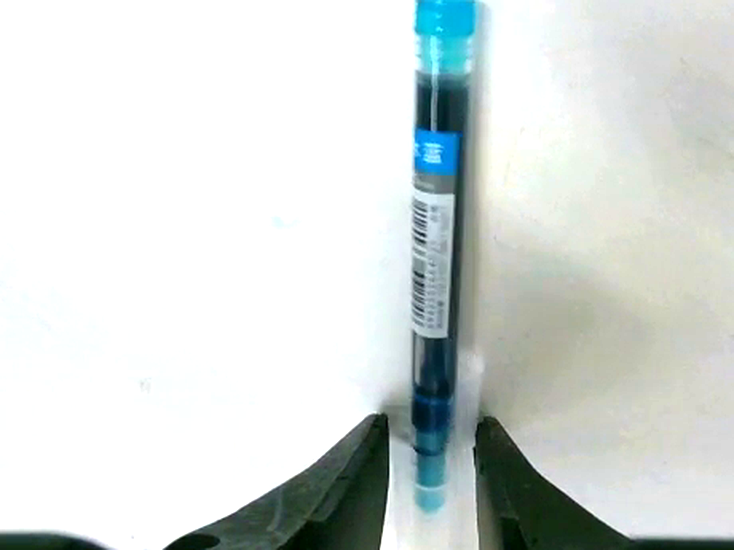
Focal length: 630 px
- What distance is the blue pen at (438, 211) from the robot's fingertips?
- 6 cm
